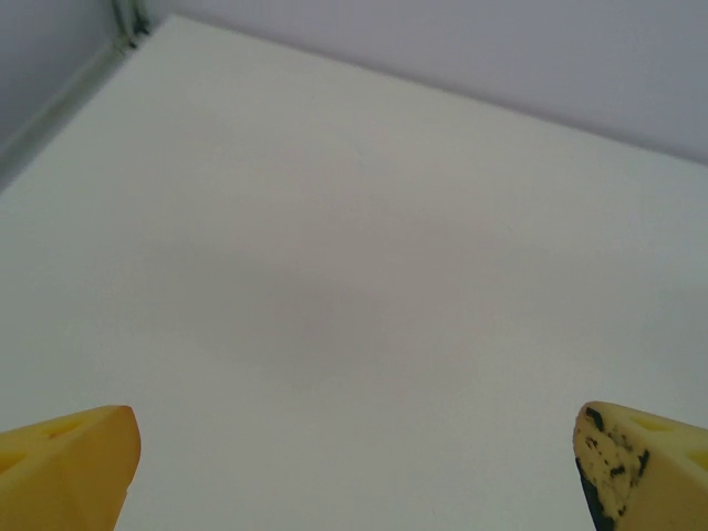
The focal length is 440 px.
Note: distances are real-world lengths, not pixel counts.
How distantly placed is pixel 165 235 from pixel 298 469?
196 millimetres

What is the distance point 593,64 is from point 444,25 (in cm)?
15.5

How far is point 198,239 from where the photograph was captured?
333 mm

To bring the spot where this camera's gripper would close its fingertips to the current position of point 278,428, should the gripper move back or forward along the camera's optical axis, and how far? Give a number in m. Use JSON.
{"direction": "forward", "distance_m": 0.176}

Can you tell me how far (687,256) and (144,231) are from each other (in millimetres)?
482

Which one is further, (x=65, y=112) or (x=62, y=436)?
(x=65, y=112)

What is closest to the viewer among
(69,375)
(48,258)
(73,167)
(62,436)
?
(62,436)

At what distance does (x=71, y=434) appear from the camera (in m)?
0.077

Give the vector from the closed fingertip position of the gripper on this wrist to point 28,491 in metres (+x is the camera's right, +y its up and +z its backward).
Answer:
(-0.051, 0.000, 0.028)

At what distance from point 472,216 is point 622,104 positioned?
23.1cm

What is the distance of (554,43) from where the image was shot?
425mm

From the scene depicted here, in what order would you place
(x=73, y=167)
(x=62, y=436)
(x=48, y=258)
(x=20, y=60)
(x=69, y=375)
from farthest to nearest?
(x=20, y=60)
(x=73, y=167)
(x=48, y=258)
(x=69, y=375)
(x=62, y=436)

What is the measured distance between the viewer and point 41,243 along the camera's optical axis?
0.311 m

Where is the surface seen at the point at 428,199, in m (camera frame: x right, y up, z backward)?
(0.071, 0.059, -0.392)

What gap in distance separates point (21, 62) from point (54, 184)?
0.490ft

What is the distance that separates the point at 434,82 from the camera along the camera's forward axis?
1.601 ft

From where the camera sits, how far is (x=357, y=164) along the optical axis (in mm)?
402

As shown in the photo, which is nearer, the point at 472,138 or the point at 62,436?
the point at 62,436

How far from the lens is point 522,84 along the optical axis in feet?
1.530

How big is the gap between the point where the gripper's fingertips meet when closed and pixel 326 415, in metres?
0.195

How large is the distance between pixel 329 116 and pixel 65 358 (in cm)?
30.6

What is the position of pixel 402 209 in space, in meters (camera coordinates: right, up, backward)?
(0.045, 0.049, -0.381)

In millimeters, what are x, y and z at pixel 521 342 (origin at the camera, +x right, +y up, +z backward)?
(130, -58, -328)

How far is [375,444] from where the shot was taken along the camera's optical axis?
27.3 centimetres

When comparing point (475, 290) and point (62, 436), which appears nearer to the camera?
point (62, 436)

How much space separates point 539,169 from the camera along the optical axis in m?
0.438

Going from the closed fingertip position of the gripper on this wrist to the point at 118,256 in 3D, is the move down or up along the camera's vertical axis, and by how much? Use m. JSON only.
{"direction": "up", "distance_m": 0.041}
